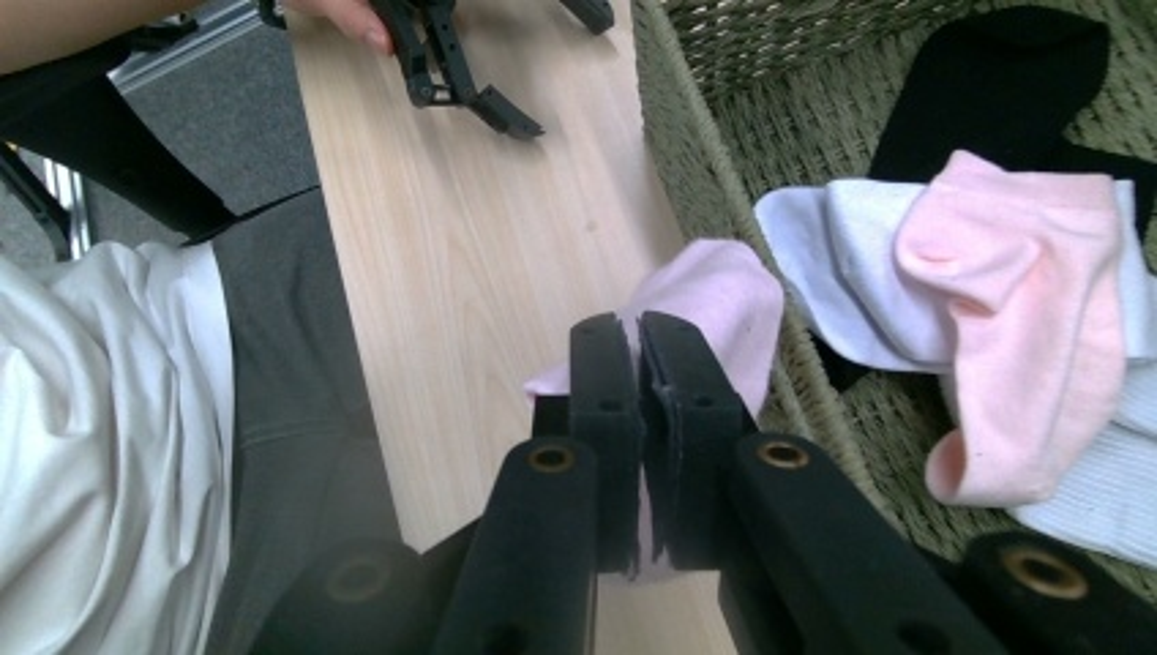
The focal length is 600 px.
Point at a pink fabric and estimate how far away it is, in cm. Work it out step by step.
Pixel: (1011, 236)
Endpoints: (1006, 172), (1014, 502)
Apparent span = sqrt((1014 - 1006)^2 + (502 - 172)^2) = 330 px
True span ≈ 14.2 cm
Distance from the camera = focal length * true span / apparent span = 600 * 14.2 / 330 = 25.8 cm
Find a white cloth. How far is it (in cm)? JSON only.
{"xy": [113, 326], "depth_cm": 39.2}
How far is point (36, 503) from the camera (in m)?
0.33
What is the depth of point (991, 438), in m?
0.22
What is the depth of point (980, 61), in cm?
29.5
